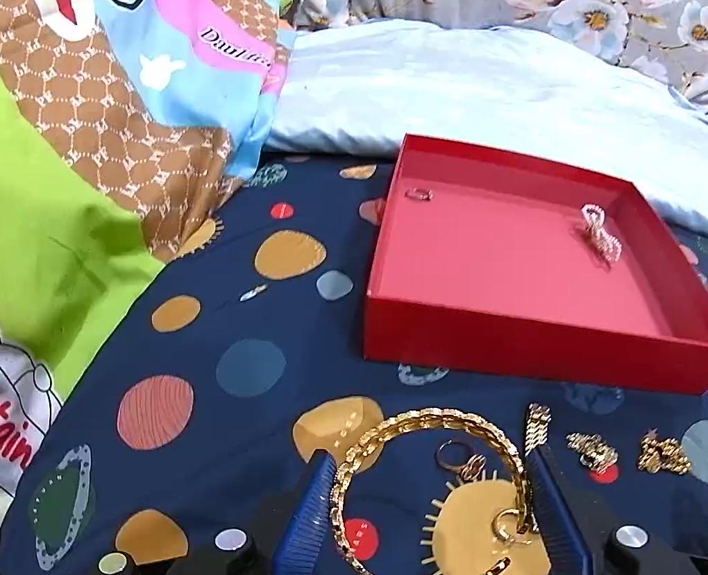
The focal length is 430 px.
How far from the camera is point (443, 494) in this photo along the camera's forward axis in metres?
0.18

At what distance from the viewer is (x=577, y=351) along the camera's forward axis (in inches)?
8.39

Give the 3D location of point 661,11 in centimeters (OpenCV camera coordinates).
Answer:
(76.8, -80.7, 75.6)

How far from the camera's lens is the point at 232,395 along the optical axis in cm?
22.7

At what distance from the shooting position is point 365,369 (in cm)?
24.2

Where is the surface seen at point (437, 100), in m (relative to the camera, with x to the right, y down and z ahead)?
(0.102, -0.255, 0.529)

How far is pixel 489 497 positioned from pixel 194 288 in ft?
0.78

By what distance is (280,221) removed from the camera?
1.183 feet

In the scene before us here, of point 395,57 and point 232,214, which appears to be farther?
point 395,57

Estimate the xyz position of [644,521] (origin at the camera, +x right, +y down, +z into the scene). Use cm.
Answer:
(15.2, 12.3, 16.3)

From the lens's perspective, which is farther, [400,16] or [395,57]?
[400,16]

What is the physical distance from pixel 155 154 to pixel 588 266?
397mm

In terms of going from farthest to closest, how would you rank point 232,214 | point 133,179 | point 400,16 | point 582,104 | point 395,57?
1. point 400,16
2. point 395,57
3. point 582,104
4. point 232,214
5. point 133,179

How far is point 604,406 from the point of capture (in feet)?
0.71

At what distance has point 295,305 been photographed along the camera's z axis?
0.923 ft

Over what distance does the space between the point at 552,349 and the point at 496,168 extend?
0.24 m

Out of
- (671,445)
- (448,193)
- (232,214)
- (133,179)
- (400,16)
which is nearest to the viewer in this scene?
(671,445)

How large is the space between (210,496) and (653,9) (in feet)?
4.43

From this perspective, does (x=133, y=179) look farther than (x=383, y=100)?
No

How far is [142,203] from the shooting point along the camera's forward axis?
306mm

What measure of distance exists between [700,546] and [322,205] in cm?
38.5

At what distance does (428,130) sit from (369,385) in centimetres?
31.5

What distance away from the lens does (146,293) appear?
29.6 cm
